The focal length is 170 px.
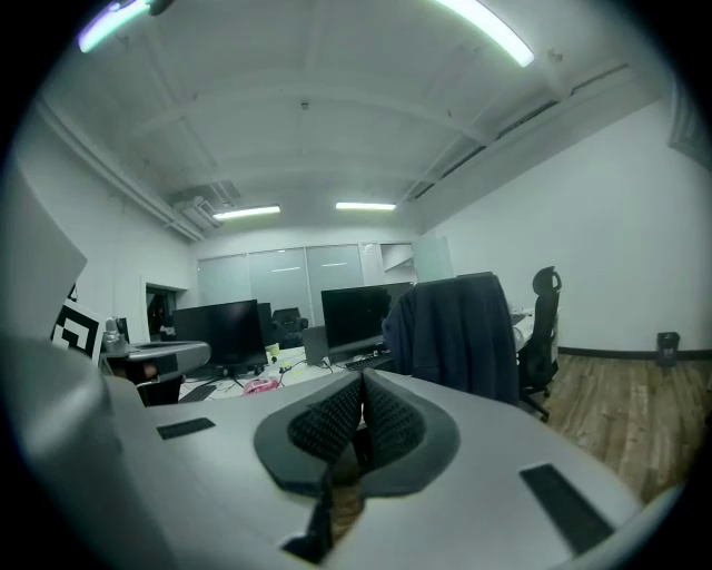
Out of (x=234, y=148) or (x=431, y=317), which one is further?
(x=234, y=148)

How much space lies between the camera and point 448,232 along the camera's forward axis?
3.670m

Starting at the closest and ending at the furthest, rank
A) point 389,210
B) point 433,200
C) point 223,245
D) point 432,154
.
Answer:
1. point 432,154
2. point 223,245
3. point 433,200
4. point 389,210

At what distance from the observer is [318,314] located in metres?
3.693

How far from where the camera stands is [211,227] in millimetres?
3217

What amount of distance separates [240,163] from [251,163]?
214mm

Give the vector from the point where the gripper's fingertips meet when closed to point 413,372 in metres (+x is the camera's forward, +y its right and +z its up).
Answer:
(0.212, 0.122, -0.128)

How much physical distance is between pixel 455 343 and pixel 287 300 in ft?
12.043

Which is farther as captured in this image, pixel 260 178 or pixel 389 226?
pixel 389 226

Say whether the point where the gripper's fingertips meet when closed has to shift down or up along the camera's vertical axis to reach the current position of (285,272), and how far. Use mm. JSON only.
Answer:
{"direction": "up", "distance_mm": 348}

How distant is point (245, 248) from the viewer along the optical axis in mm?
3415

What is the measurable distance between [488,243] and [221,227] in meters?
5.838

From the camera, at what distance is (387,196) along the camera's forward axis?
439.0 cm

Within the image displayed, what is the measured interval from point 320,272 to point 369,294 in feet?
9.715

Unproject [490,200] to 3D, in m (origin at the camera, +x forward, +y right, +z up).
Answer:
(2.533, 2.517, 1.609)

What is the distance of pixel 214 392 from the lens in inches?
24.92

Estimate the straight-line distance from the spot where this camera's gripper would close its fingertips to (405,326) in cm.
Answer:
27.9

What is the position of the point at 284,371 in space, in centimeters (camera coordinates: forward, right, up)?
(89.8, -43.9, -51.3)

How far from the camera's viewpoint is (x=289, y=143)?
7.510ft

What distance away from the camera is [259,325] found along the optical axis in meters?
0.864

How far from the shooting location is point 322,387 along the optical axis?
7.9 cm

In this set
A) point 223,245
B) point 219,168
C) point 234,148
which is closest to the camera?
point 234,148

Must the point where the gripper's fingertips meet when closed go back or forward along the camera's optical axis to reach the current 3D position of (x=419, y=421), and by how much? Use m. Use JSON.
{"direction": "back", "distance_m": 0.053}

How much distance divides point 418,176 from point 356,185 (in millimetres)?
1540

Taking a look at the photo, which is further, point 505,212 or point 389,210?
point 389,210

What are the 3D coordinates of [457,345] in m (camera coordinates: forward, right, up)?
(0.310, 0.207, -0.125)

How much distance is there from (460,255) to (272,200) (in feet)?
15.339
